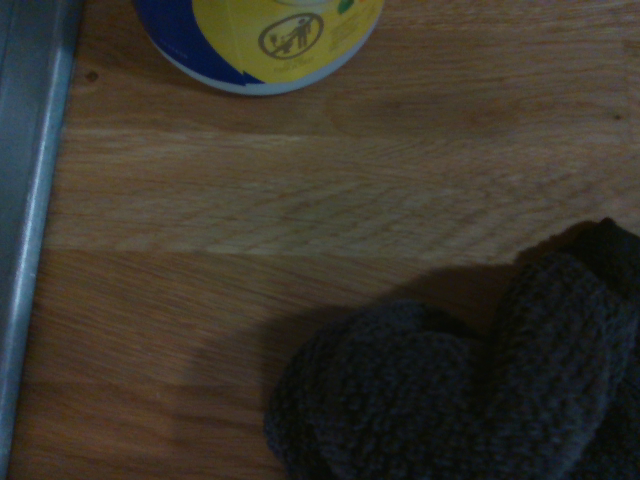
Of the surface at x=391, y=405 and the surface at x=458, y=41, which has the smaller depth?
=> That would be the surface at x=391, y=405.
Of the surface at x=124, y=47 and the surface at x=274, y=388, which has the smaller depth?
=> That would be the surface at x=274, y=388.
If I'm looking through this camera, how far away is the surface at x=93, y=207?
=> 24.3 cm.
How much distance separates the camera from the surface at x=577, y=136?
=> I'd estimate 24.8 cm.
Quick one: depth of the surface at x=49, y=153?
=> It's roughly 24.4 cm from the lens.
